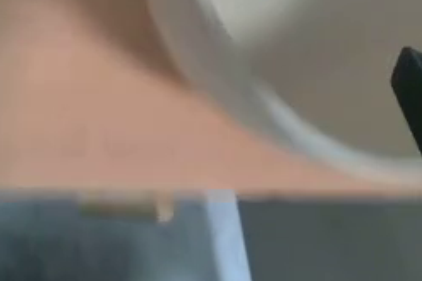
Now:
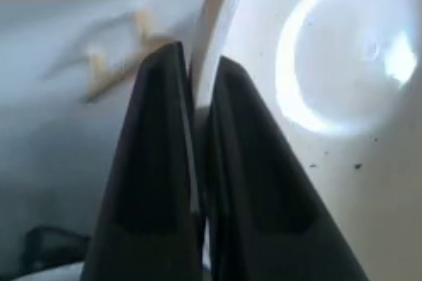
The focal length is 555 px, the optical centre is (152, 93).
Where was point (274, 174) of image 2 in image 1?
on the gripper
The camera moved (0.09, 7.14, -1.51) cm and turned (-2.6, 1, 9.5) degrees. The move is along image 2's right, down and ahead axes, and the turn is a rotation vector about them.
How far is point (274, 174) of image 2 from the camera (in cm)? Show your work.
Same point in image 1: it moves with the camera, so can't triangulate
Depth by eye: about 8.8 cm
